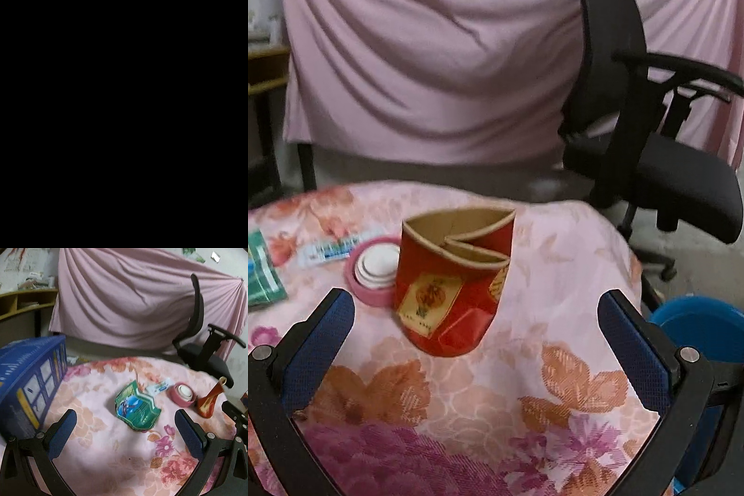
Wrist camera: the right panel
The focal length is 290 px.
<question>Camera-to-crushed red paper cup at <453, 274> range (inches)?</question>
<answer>6.1</answer>
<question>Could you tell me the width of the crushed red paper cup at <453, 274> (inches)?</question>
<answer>2.5</answer>
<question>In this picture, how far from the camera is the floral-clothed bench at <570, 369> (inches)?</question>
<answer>5.6</answer>
